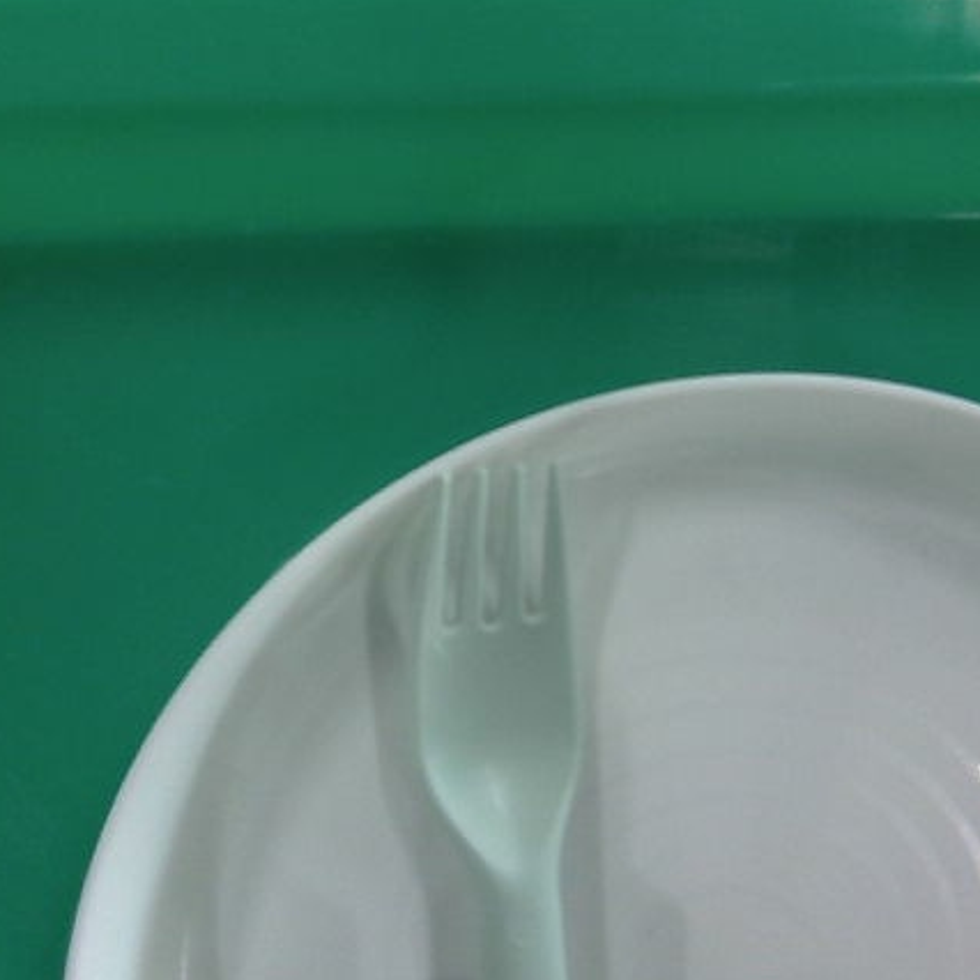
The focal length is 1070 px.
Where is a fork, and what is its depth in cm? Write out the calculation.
Location: (498, 677)
Endpoints: (420, 752), (581, 740)
Size in pixels = sqrt((581 - 420)**2 + (752 - 740)**2) = 161 px
True size ~ 2.3 cm
Distance from the camera = focal length * true size / size in pixels = 1070 * 2.3 / 161 = 15.3 cm
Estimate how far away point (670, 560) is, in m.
0.15
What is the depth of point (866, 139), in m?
0.14
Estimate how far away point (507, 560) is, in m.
0.14
